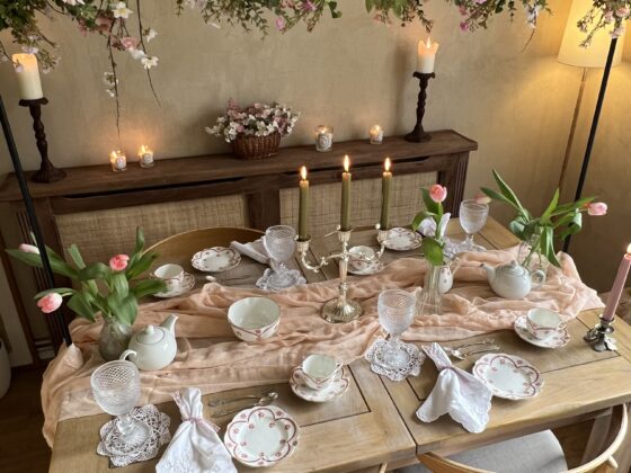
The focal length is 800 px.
Does the candle holder located at <341, 301> fit in 0.4 meters of space side to side?

Yes

From this photo, how wide is the white linen napkin located at <455, 394> in metres? Number only.

0.15

The stemmed glassware located at <121, 404> — real length in metres? Number only.

0.19

Give the true size of the tulip bouquet located at <90, 278> along its longest axis. I need it in metres. Number only.

0.35

Along its longest axis, how long is the flower arrangement in basket in metres? Number only.

0.30

The pink gauze table runner — depth in metres? Number only.

1.89

